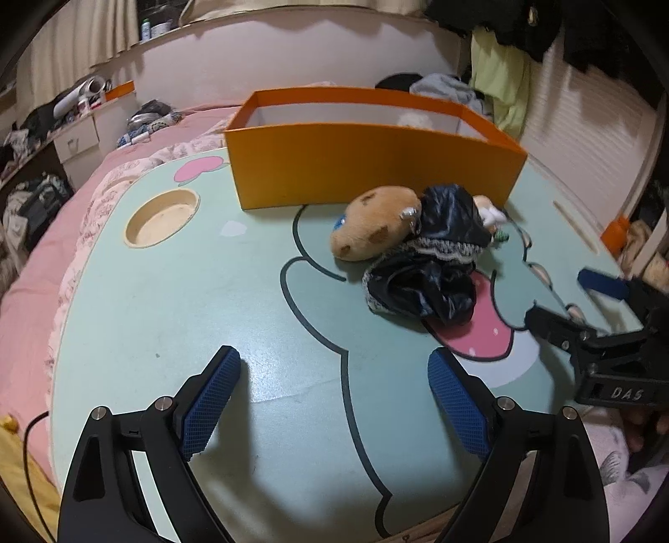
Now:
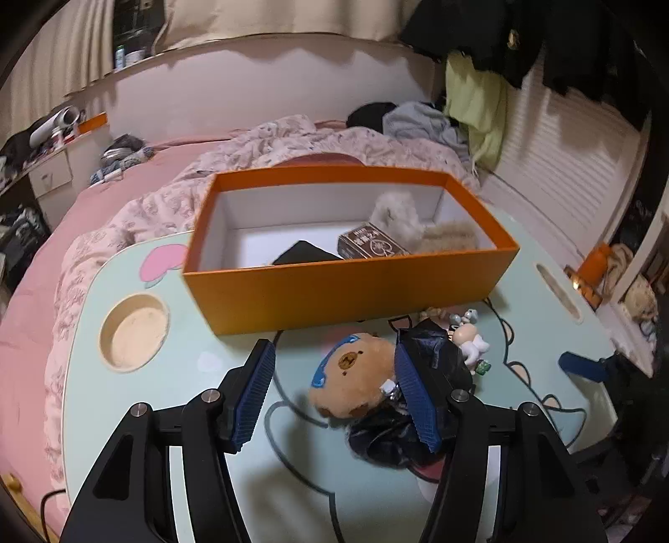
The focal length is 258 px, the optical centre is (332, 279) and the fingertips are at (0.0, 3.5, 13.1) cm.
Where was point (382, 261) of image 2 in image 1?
[395, 129]
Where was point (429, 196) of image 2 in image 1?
[447, 125]
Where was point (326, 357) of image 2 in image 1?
[347, 206]
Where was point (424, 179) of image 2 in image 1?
[441, 108]
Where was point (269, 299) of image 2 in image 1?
[298, 160]
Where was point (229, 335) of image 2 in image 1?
[256, 208]
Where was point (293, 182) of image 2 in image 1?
[322, 101]
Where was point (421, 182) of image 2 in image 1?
[439, 111]
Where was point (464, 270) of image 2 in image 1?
[476, 162]
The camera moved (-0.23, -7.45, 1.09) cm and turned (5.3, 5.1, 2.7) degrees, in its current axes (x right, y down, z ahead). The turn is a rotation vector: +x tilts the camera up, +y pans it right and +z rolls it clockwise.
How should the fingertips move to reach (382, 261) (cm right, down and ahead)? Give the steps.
Same point in image 1: (395, 129)
Lens distortion: too large to triangulate
Estimated depth ≈ 13.9 cm
Right of the camera = (x − centre x) × depth / focal length = (382 − 332) × 13.9 / 258 = 2.7 cm
Down from the camera = (y − centre y) × depth / focal length = (261 − 279) × 13.9 / 258 = -1.0 cm
From the fingertips = (right, down, depth) − fingertips = (2.7, -1.0, 13.9) − (0.0, 3.5, 13.1) = (2.7, -4.5, 0.8) cm
Would closing now pinch that exact spot? no
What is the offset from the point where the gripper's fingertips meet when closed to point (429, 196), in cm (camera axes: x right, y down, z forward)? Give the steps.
Same point in image 1: (447, 125)
Lens distortion: too large to triangulate
Estimated depth ≈ 26.2 cm
Right of the camera ≈ 10.9 cm
Down from the camera ≈ -9.3 cm
From the fingertips = (right, down, depth) − fingertips = (10.9, -9.3, 26.2) − (0.0, 3.5, 13.1) = (10.9, -12.8, 13.1) cm
Would closing now pinch that exact spot? no
